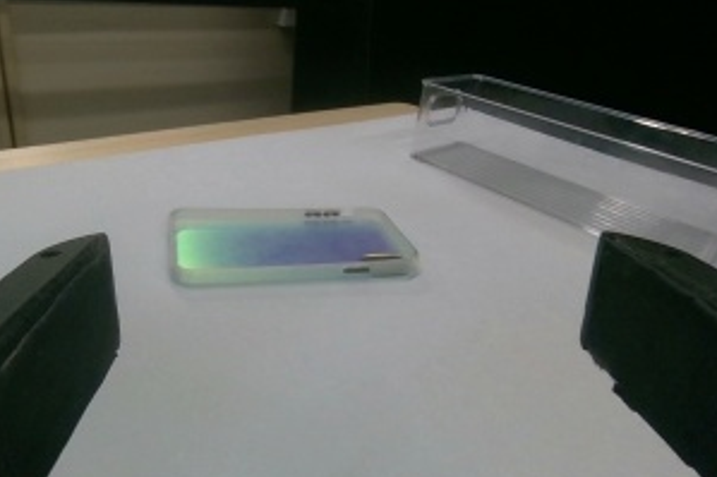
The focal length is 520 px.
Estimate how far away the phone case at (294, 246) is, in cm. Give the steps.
Real size ≈ 15.1 cm
Edges: (171, 246), (413, 246)
Size in pixels = 413 - 171 = 242 px
Distance = focal length × real size / size in pixels = 520 × 15.1 / 242 = 32.4 cm
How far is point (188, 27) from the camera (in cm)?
161.6
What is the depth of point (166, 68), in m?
1.628
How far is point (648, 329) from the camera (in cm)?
8.0
